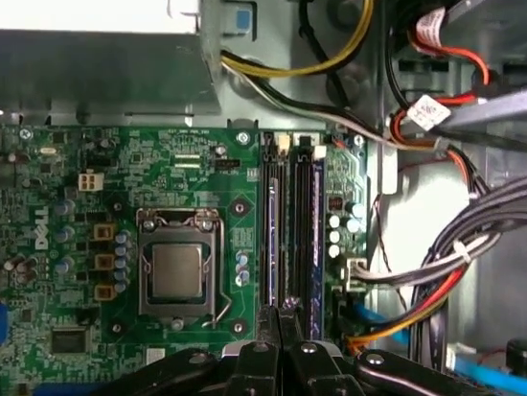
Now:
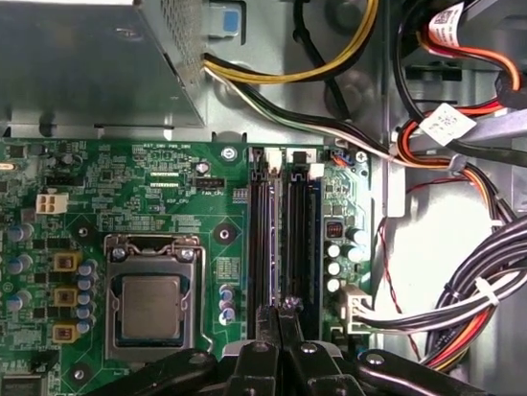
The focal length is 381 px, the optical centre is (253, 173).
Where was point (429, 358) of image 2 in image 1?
[414, 307]
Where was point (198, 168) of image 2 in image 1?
[217, 150]
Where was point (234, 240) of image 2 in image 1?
[248, 213]
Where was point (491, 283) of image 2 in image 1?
[466, 245]
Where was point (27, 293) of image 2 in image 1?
[70, 259]
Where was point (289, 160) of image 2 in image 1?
[296, 143]
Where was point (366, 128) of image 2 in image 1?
[363, 115]
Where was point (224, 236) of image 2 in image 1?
[239, 209]
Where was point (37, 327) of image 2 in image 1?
[80, 288]
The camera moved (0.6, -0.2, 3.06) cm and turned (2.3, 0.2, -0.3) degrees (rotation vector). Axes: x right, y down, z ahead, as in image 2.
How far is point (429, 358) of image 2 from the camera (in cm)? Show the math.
In image 1: (414, 307)
Lens distortion: small
Corrected for the turn = (414, 307) rotated by (-2.3, -0.2, 0.3) degrees = (414, 325)
Shift in y = 325 - 358 = -33 px
Pixels from centre = 325 - 173 = 152 px
Depth = (focal length × move down - pixels from centre × move ahead) / shift = (381 × (-0.2) - 152 × 3.06) / (-33) = (-76.2 - 465.12) / (-33) = -541.32 / (-33) = 16.4 cm
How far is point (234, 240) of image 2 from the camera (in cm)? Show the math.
In image 1: (248, 213)
Lens distortion: small
Corrected for the turn = (248, 213) rotated by (-2.3, -0.2, 0.3) degrees = (246, 229)
Shift in x = 246 - 234 = 12 px
Pixels from centre = 246 - 253 = -7 px
Depth = (focal length × move right - pixels from centre × move ahead) / shift = (381 × 0.6 - (-7) × 3.06) / 12 = (228.6 - (-21.42)) / 12 = 250.02 / 12 = 20.8 cm
